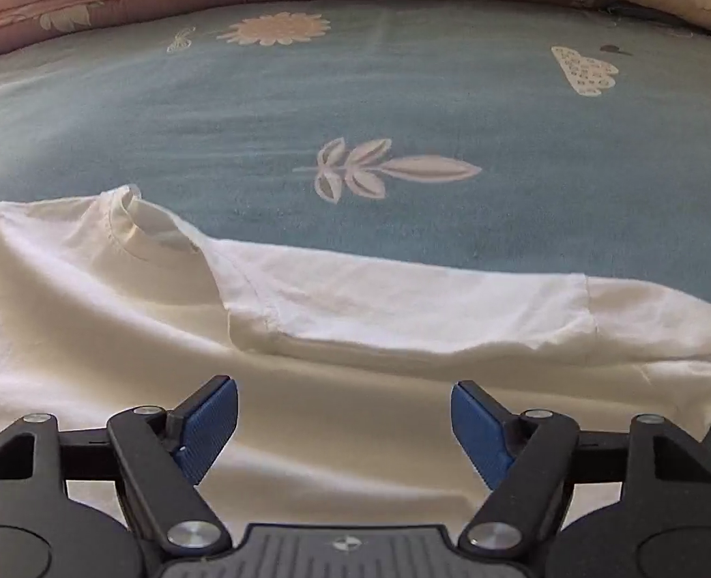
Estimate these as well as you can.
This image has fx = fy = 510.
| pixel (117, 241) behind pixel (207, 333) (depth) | 0.065 meters |
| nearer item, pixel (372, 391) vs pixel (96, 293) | pixel (372, 391) |
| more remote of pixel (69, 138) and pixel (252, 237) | pixel (69, 138) |
